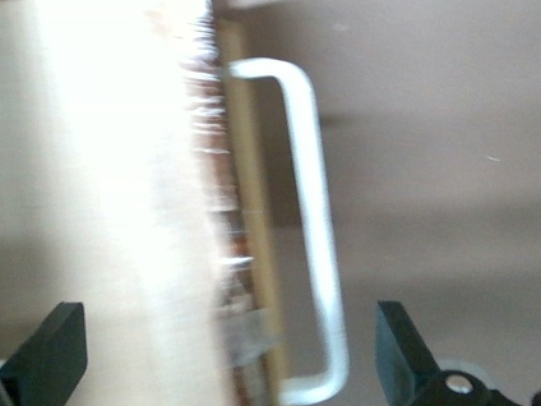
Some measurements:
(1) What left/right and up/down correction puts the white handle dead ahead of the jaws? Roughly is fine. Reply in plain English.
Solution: Translate 46 mm right and 60 mm down.
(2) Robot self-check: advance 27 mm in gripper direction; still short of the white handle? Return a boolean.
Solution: true
